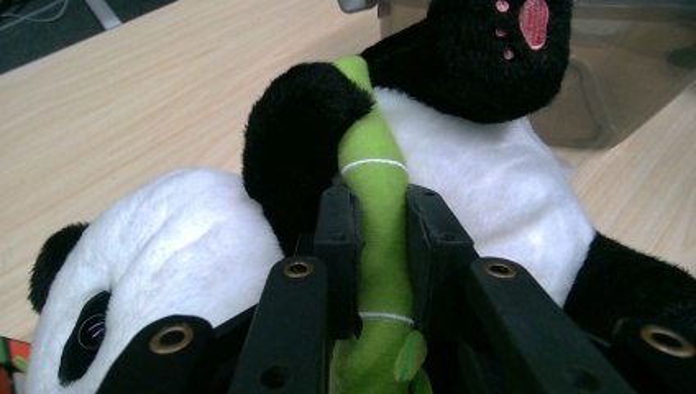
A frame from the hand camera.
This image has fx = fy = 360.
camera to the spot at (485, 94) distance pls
Estimated at 12.2 cm.

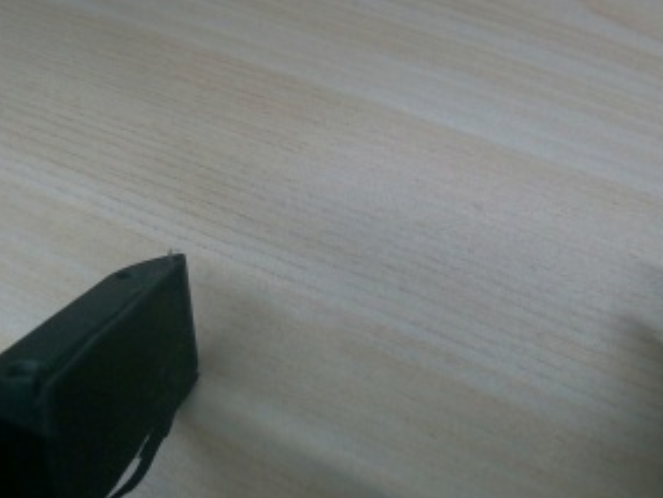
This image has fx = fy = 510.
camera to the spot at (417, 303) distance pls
Estimated at 10.2 cm.

